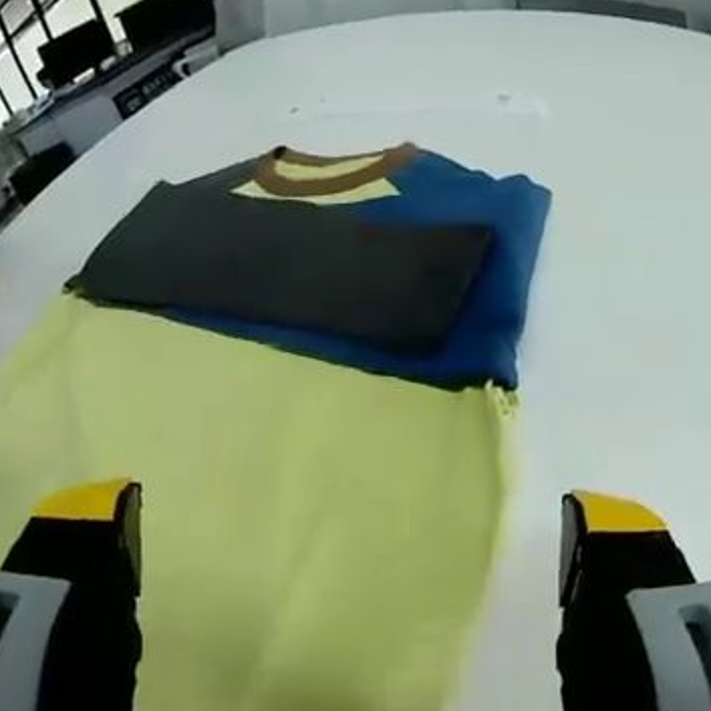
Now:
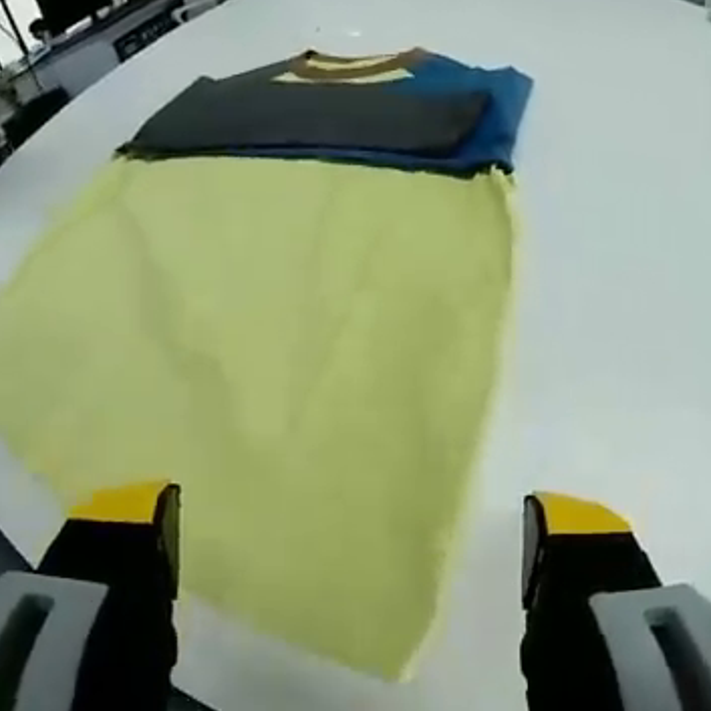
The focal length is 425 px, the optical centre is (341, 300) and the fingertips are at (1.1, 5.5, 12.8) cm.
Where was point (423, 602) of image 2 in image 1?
out of view
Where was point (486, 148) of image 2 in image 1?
[483, 336]
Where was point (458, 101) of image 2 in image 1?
[451, 248]
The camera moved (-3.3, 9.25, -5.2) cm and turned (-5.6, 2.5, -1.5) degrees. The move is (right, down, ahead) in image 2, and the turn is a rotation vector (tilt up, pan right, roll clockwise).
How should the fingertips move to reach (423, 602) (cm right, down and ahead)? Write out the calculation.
In image 1: out of view, so can't triangulate
Estimated depth ~ 10.9 cm
Right of the camera ~ 2.6 cm
Down from the camera ~ 9.7 cm
Offset = (right, down, depth) - fingertips = (2.6, 9.7, 10.9) - (1.1, 5.5, 12.8) = (1.5, 4.2, -1.9) cm
If I closed now, would that point be between the fingertips? no
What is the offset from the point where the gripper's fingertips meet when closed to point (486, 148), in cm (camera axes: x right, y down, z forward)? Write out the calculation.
In image 1: (483, 336)
Lens distortion: too large to triangulate
Estimated depth ~ 23.4 cm
Right of the camera ~ 8.7 cm
Down from the camera ~ -9.2 cm
Offset = (right, down, depth) - fingertips = (8.7, -9.2, 23.4) - (1.1, 5.5, 12.8) = (7.6, -14.7, 10.6) cm
If I closed now, would that point be between the fingertips? no
